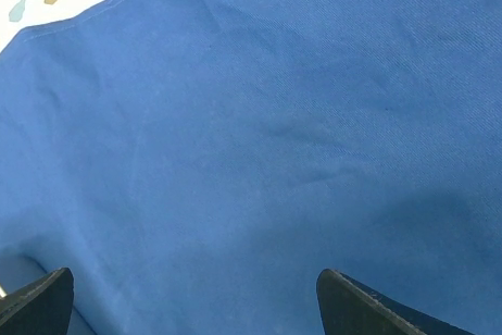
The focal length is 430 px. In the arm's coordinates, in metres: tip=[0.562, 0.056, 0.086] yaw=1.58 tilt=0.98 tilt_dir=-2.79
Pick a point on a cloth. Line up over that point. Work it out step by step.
Cloth: at (239, 128)
Where the gripper would land: (252, 268)
Gap right in the image ≈ -0.005 m
Gap up in the image ≈ 0.066 m
Image right, in the arm's axes = (cos(yaw), sin(yaw)) = (cos(1.58), sin(1.58)) = (-0.009, 1.000)
Image up, in the arm's axes = (-sin(yaw), cos(yaw)) = (-1.000, -0.009)
Move = gap right × image right + gap up × image up = -0.005 × (-0.009, 1.000) + 0.066 × (-1.000, -0.009) = (-0.066, -0.006) m
New position = tip + move = (0.562, 0.056) + (-0.066, -0.006) = (0.496, 0.050) m
Distance to move = √((-0.066)² + (-0.006)²) = 0.066 m
Lined up to begin with (within 0.02 m)? 0.066 ≥ 0.02, so no
